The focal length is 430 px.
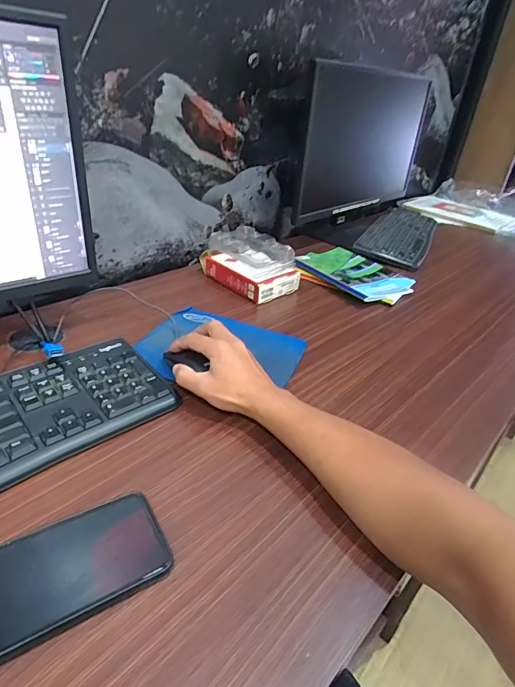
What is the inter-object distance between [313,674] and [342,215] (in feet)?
3.28

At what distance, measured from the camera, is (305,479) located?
418 mm

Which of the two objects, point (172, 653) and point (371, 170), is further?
point (371, 170)

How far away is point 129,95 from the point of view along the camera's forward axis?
0.65 metres

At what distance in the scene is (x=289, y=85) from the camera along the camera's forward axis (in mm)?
887

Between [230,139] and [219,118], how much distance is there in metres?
0.05

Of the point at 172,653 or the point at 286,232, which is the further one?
the point at 286,232

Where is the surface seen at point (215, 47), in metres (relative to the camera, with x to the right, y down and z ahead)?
(-0.071, -0.497, 0.714)

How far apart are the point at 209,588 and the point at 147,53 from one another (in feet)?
2.33

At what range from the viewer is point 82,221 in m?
0.54

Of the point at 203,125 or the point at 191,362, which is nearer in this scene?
the point at 191,362

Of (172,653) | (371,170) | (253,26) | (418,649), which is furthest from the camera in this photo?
(371,170)

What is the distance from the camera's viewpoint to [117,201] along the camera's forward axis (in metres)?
0.71

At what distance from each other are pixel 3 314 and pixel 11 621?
47.9cm

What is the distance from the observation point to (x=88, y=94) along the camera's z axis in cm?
60.6

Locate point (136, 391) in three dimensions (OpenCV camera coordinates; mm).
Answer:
(-136, 54, 478)

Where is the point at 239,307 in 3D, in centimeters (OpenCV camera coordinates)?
(-3.1, -6.3, 74.7)

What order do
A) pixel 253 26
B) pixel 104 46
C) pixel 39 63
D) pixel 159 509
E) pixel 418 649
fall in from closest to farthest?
pixel 159 509
pixel 39 63
pixel 104 46
pixel 253 26
pixel 418 649

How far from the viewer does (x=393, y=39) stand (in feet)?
3.51

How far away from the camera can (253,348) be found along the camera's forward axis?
61.8 centimetres

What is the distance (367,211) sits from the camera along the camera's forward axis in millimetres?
1333

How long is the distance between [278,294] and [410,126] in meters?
0.70

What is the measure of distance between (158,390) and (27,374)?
150mm
